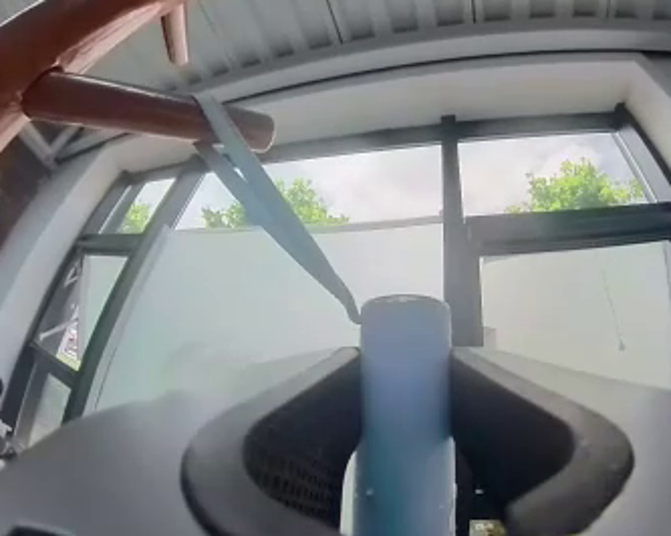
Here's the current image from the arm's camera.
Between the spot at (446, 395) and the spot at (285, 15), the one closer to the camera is the spot at (446, 395).
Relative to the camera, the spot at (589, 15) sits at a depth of 855 mm.
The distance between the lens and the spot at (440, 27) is 1169 mm.
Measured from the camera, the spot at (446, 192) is 1138 mm away.
